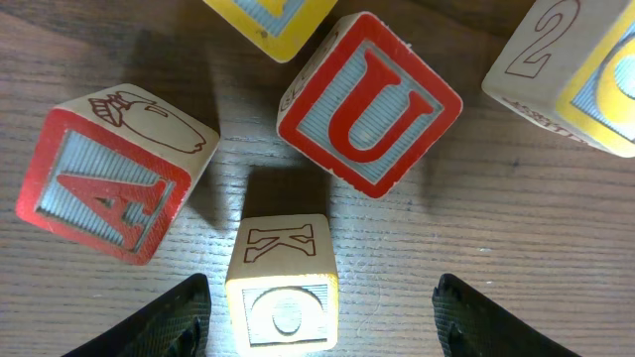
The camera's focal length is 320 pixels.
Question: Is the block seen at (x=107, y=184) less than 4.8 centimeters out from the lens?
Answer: no

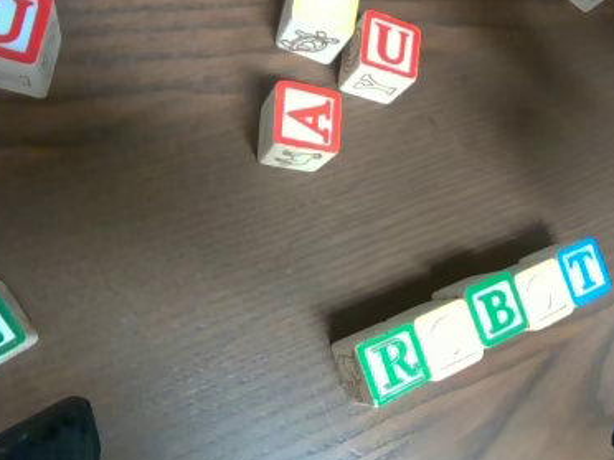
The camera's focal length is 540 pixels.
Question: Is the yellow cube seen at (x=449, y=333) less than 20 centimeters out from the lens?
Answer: no

